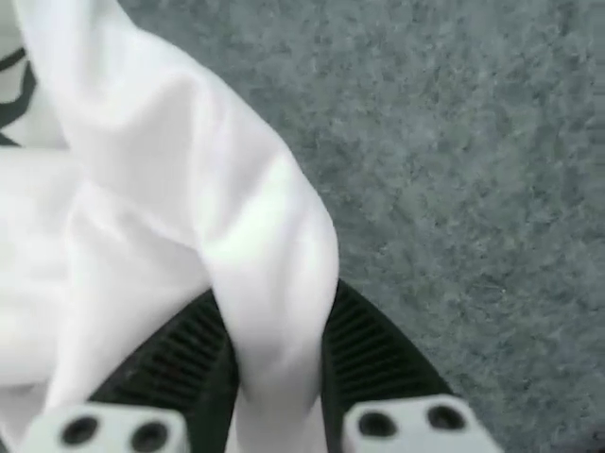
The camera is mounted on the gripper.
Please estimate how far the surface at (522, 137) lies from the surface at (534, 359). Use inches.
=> 3 inches.
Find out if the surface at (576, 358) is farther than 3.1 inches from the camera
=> Yes.
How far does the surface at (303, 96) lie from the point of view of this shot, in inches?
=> 5 inches.
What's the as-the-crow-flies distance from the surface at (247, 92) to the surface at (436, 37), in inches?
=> 2 inches.
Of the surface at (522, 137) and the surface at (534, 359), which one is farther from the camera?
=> The surface at (534, 359).
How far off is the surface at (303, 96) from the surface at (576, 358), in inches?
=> 5 inches.
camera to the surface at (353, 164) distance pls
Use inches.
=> 5 inches.
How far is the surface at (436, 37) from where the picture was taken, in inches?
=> 4 inches.
